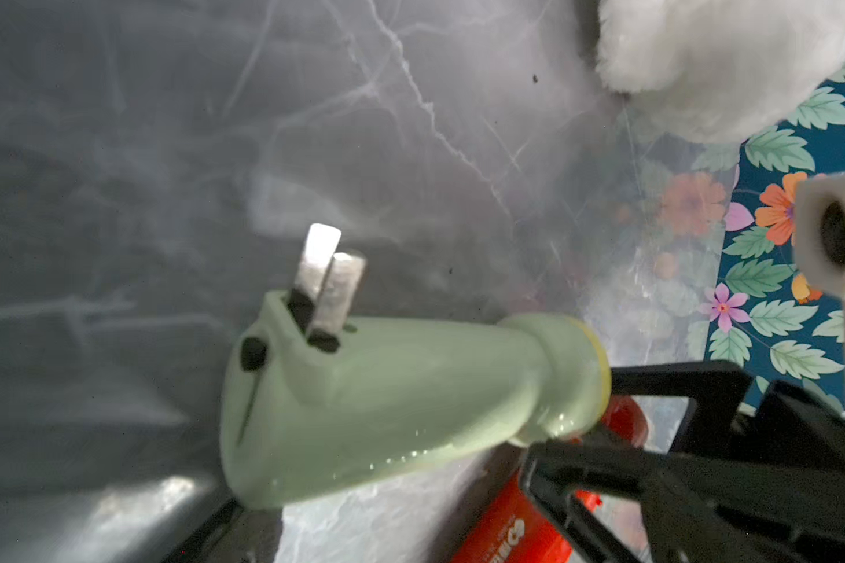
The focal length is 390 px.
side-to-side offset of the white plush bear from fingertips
right: 9.7 cm
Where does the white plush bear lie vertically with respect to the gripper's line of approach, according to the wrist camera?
up: 10.4 cm
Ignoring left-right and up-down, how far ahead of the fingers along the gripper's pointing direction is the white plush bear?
about 10.5 cm
